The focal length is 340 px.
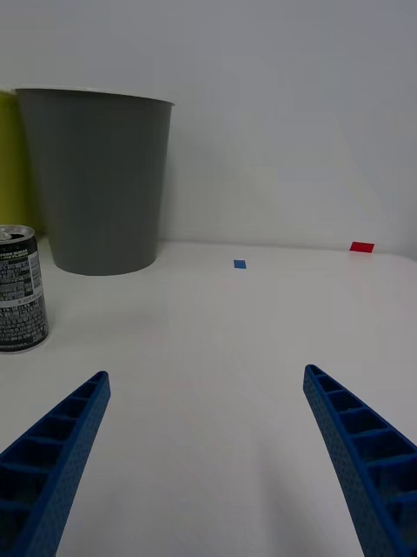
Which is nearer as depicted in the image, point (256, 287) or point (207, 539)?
point (207, 539)

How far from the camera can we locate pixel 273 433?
0.779 ft

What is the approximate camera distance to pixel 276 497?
0.638ft

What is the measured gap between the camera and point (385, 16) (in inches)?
19.45

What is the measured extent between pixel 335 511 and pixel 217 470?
0.228ft

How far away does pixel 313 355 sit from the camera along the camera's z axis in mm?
329

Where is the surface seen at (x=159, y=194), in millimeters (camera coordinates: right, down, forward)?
(-66, -126, 498)

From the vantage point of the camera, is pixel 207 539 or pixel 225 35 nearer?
pixel 207 539

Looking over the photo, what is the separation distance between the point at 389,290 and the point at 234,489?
0.399 meters

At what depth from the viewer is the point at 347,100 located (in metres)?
0.543

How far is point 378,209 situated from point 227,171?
0.942 feet

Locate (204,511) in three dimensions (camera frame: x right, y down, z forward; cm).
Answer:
(0.0, 12.6, 18.5)

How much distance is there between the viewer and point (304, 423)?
0.249 m

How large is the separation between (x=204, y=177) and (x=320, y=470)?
49.6cm

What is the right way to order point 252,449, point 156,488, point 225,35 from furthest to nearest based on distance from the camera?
point 225,35, point 252,449, point 156,488

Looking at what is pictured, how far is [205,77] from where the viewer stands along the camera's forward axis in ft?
1.739

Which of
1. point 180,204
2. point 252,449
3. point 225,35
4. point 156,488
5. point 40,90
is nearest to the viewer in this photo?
point 156,488

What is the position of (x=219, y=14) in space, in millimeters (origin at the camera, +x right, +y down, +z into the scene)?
(21, -390, 493)

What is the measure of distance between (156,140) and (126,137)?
4.9 cm

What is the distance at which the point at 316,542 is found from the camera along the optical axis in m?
0.174

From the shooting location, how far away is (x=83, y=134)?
1.281 feet

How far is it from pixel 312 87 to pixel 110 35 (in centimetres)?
31.9

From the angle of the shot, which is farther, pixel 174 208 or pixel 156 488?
pixel 174 208
